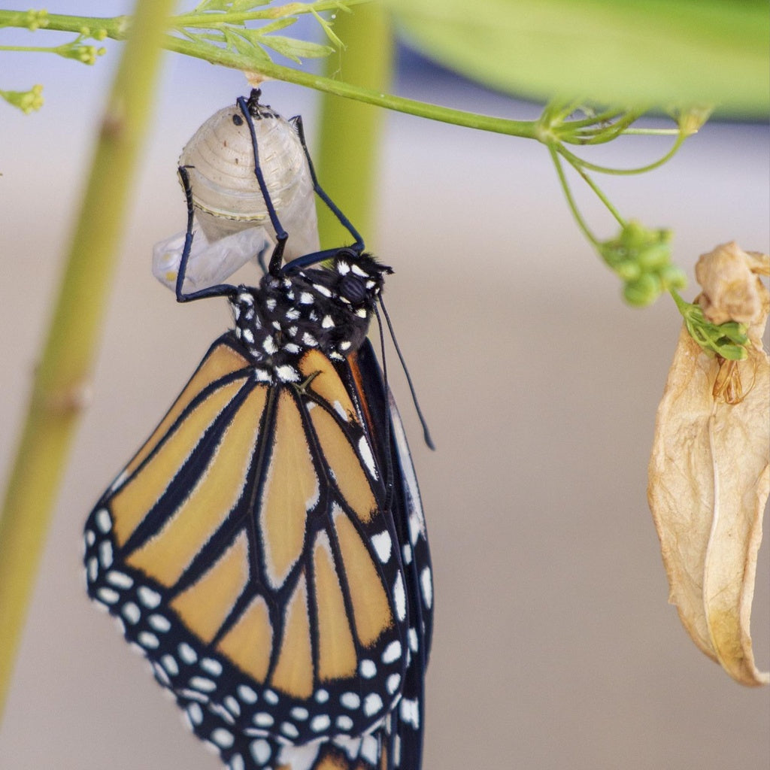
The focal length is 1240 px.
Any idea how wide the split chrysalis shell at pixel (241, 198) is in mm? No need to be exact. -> Around 14 millimetres across.
